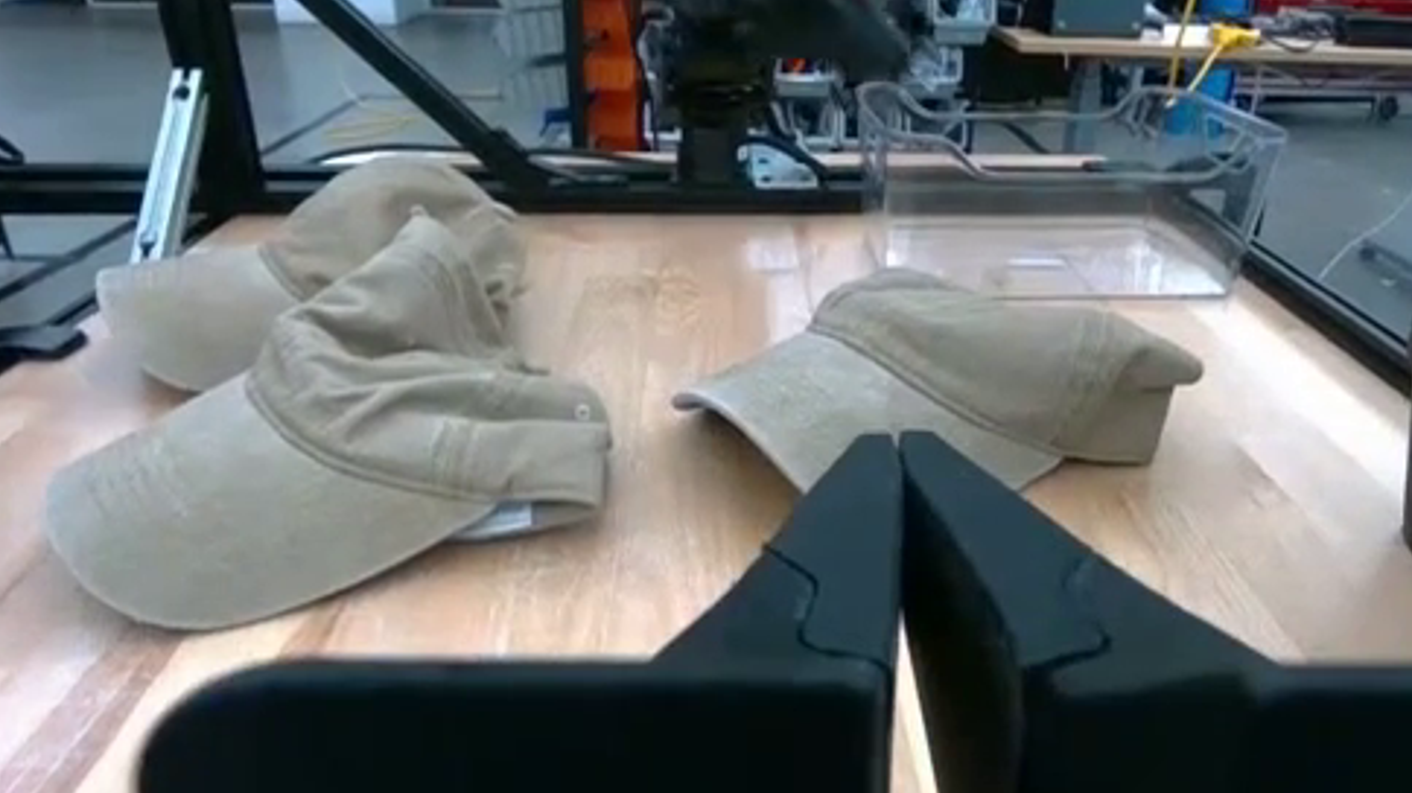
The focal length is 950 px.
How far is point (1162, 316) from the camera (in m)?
0.576
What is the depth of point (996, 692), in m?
0.068
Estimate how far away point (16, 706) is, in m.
0.281
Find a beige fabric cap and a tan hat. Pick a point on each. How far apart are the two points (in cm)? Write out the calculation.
Beige fabric cap: pixel (194, 304), depth ≈ 45.9 cm
Tan hat: pixel (1037, 386), depth ≈ 39.5 cm
Gap across the image ≈ 39.6 cm
Depth gap = 45.9 - 39.5 = 6.4 cm
Straight-line distance = sqrt(gap across the image^2 + depth gap^2) = sqrt(39.6^2 + 6.4^2) = 40.1 cm
